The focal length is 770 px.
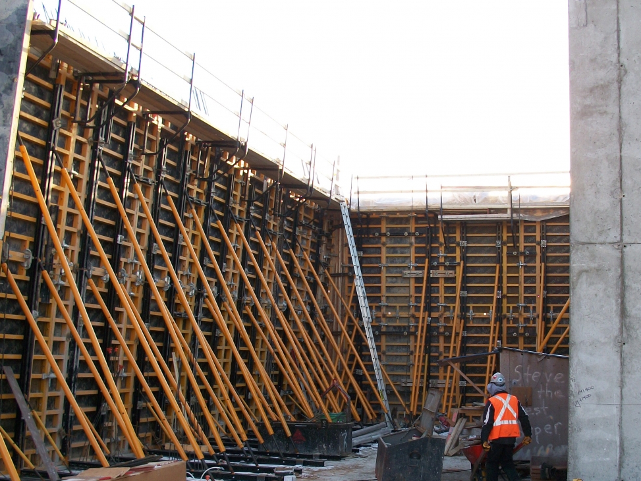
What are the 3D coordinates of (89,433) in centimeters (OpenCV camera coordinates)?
(-272, 228, 924)

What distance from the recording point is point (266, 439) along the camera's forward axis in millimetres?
12822

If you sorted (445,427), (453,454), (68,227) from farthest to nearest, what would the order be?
(445,427), (453,454), (68,227)

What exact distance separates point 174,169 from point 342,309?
711 cm

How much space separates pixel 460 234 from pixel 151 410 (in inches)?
357

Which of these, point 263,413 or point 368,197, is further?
point 368,197

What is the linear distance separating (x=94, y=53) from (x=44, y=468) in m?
5.43

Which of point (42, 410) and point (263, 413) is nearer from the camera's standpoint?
point (42, 410)

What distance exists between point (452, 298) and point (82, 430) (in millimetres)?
9986

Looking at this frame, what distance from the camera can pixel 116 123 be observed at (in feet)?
40.0

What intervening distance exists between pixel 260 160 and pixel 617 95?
26.6ft

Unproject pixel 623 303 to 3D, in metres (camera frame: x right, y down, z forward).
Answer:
(3.42, 0.71, 8.54)

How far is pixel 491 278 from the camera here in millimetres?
18393

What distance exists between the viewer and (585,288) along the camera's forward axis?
866 cm

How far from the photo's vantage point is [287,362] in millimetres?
14731

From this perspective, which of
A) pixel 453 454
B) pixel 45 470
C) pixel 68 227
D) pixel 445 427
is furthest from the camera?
pixel 445 427

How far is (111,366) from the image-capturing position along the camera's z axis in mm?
11952

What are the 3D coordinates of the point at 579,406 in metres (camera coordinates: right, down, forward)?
(2.90, 1.87, 8.50)

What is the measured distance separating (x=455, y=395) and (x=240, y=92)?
337 inches

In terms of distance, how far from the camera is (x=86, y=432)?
30.1ft

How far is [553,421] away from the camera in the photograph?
449 inches

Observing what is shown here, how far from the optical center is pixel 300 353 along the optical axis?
1546 cm

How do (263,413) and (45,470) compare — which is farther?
(263,413)
